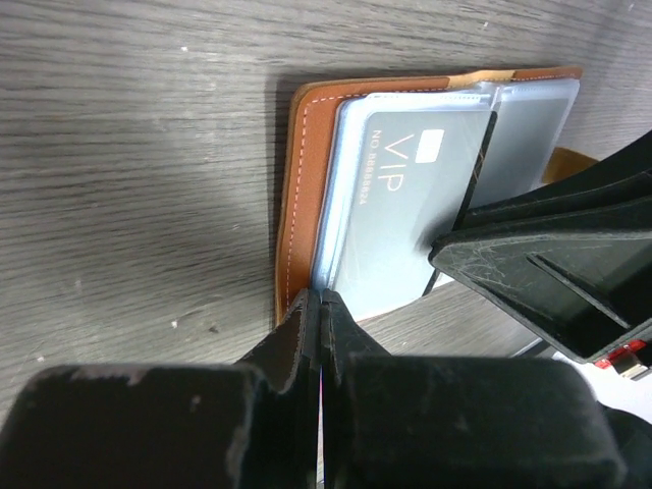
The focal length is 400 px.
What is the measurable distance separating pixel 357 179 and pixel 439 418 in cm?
10.0

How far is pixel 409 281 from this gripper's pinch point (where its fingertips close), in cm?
4.6

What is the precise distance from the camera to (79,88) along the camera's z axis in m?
0.079

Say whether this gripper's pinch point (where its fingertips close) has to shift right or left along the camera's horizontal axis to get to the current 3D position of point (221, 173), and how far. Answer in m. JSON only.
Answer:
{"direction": "left", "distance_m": 0.025}

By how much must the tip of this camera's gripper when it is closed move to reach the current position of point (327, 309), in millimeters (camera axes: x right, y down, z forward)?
(3, 0, -34)

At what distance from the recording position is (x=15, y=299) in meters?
0.091

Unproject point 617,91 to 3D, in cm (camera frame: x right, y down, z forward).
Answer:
(17.0, -9.1, 23.1)

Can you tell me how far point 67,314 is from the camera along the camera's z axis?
0.101m

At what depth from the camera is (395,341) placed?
222 millimetres

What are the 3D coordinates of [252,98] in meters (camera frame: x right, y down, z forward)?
(-0.019, -0.038, 0.101)

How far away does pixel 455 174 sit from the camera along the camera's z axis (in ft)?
0.493

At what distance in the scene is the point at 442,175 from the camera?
0.146m

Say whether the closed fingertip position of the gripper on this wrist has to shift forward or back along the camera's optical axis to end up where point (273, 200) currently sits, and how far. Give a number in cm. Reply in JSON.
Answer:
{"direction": "back", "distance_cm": 2.8}

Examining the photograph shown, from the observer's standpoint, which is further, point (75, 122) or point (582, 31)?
point (582, 31)

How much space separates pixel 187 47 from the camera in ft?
0.284

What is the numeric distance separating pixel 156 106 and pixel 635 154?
0.176 m

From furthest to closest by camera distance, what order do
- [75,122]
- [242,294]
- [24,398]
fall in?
[242,294] > [75,122] > [24,398]

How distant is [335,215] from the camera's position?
0.422ft

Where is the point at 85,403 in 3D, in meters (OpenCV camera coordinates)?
(-0.019, 0.012, 0.031)

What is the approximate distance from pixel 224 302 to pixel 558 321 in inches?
5.39

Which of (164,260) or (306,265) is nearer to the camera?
(164,260)

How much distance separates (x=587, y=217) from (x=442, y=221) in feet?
0.166

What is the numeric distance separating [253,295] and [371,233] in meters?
0.047

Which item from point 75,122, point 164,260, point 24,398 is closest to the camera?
point 24,398

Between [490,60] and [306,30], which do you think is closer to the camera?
[306,30]

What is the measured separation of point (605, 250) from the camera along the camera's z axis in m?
0.145

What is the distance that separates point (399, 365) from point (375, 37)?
0.351ft
